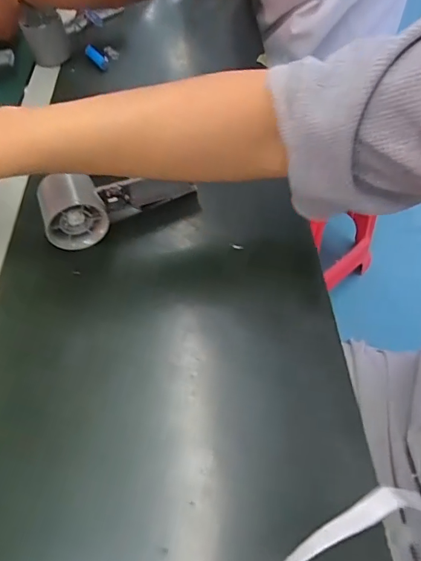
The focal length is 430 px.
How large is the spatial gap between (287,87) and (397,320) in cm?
92.4

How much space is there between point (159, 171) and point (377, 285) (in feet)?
2.819

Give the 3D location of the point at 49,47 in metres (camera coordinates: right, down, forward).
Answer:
(-0.226, -0.327, 0.584)

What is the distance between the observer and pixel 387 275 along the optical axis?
105.2 centimetres

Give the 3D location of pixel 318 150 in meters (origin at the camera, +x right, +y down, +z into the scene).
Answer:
(0.071, -0.086, 0.281)

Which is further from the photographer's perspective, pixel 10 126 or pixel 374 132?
pixel 10 126

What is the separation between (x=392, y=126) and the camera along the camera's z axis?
25.6cm

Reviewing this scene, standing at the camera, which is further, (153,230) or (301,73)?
(153,230)

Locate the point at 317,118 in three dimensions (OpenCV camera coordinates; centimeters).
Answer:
(6.8, -10.5, 27.4)

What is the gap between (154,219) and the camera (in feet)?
1.484

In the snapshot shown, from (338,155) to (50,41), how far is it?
1.622 feet

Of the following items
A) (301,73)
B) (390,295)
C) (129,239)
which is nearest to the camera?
(301,73)

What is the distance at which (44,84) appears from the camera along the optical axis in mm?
622

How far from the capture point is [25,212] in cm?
40.9

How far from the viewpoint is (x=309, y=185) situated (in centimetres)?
30.3

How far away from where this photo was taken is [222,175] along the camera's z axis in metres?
0.362

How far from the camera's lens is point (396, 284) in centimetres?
105.3

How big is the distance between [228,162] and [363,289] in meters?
0.842

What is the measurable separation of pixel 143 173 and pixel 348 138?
6.52 inches

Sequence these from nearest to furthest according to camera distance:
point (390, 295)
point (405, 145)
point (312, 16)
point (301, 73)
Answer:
point (405, 145), point (301, 73), point (312, 16), point (390, 295)

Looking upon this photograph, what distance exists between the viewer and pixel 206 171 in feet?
1.171

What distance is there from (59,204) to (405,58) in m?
0.307
